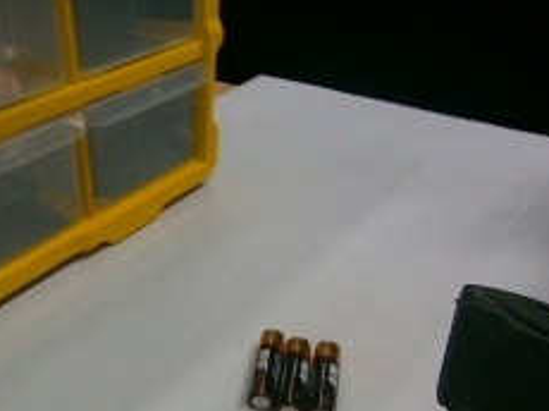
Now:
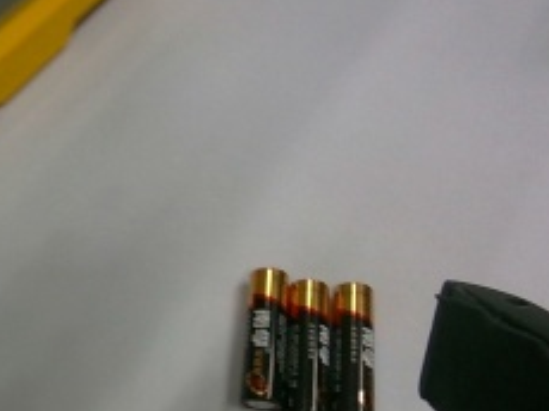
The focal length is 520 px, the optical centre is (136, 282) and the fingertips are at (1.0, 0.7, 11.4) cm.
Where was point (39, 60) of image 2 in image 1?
[140, 223]
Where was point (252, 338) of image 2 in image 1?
[258, 364]
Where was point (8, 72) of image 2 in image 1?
[121, 225]
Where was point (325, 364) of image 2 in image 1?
[304, 382]
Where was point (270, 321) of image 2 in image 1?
[270, 354]
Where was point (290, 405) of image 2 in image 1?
[279, 401]
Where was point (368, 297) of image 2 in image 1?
[336, 349]
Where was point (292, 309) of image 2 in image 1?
[286, 352]
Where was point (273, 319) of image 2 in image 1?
[271, 353]
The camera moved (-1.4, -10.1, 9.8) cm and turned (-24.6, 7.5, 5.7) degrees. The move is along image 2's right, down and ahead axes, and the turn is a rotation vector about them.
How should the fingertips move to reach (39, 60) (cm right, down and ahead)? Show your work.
Match in image 1: (140, 223)
Lens distortion: small
Corrected for the turn = (140, 223) rotated by (24.6, -7.5, -5.7) degrees = (46, -29)
Parallax in y = -29 - 60 = -89 px
Pixels from centre = -29 - 282 = -311 px
Depth = (focal length * move down - pixels from centre * move ahead) / parallax = (520 * (-10.1) - (-311) * 9.8) / (-89) = (-5252 - (-3047.8)) / (-89) = -2204.2 / (-89) = 24.8 cm
Right of the camera = (x - centre x) * depth / focal length = (39 - 136) * 24.8 / 520 = -4.6 cm
Down from the camera = (y - centre y) * depth / focal length = (60 - 282) * 24.8 / 520 = -10.6 cm
Offset = (right, down, depth) - fingertips = (-4.6, -10.6, 24.8) - (1.0, 0.7, 11.4) = (-5.6, -11.3, 13.4) cm
Would the fingertips close on that exact spot? no
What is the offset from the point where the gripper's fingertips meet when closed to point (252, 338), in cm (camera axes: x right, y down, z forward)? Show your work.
Match in image 1: (258, 364)
Lens distortion: small
Corrected for the turn = (258, 364) rotated by (24.6, -7.5, -5.7) degrees = (186, 128)
Parallax in y = 128 - 338 = -210 px
Pixels from centre = 128 - 282 = -154 px
Depth = (focal length * move down - pixels from centre * move ahead) / parallax = (520 * (-10.1) - (-154) * 9.8) / (-210) = (-5252 - (-1509.2)) / (-210) = -3742.8 / (-210) = 17.8 cm
Right of the camera = (x - centre x) * depth / focal length = (252 - 136) * 17.8 / 520 = 4.0 cm
Down from the camera = (y - centre y) * depth / focal length = (338 - 282) * 17.8 / 520 = 1.9 cm
Offset = (right, down, depth) - fingertips = (4.0, 1.9, 17.8) - (1.0, 0.7, 11.4) = (3.0, 1.2, 6.4) cm
Would the fingertips close on that exact spot? no
